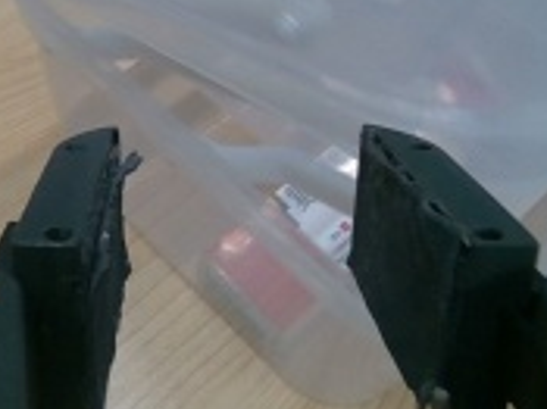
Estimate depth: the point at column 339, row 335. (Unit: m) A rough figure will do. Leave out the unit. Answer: 0.27
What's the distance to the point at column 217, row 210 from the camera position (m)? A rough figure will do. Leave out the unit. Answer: 0.28
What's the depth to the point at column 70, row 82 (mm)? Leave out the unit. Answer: 295
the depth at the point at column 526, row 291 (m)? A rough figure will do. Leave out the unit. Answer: 0.08
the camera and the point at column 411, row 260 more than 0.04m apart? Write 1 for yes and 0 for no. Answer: 1
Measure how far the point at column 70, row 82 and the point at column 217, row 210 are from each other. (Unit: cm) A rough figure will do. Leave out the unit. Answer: 9
